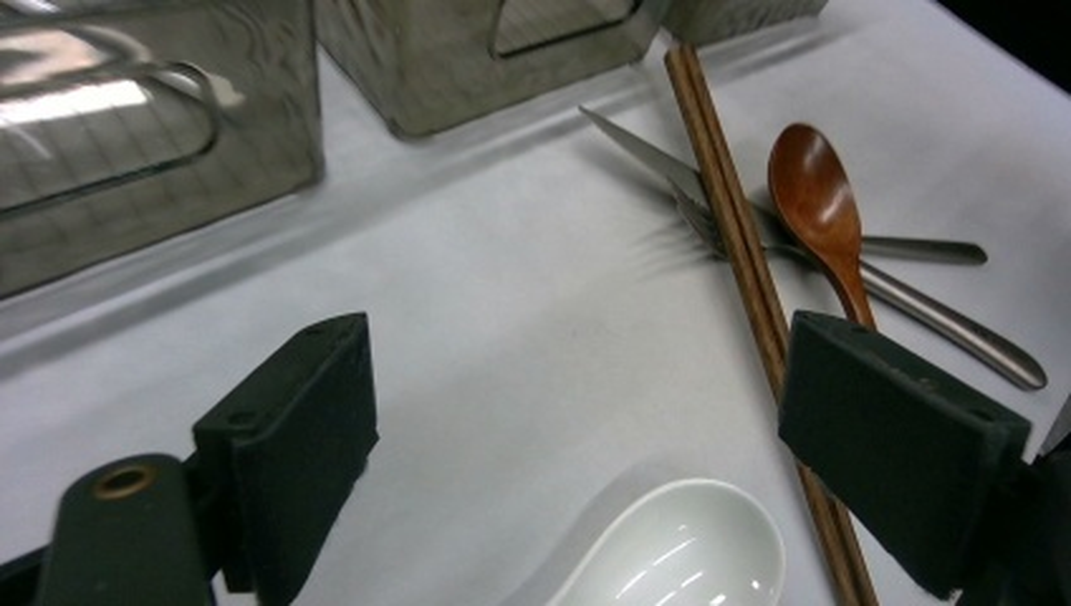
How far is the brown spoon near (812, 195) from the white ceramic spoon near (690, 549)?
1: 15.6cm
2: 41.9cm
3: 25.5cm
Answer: 1
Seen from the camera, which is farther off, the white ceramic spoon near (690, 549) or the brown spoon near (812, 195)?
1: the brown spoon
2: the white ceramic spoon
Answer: 1
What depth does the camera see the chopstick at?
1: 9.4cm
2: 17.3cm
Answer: 2
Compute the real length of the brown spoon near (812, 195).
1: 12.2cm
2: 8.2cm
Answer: 2
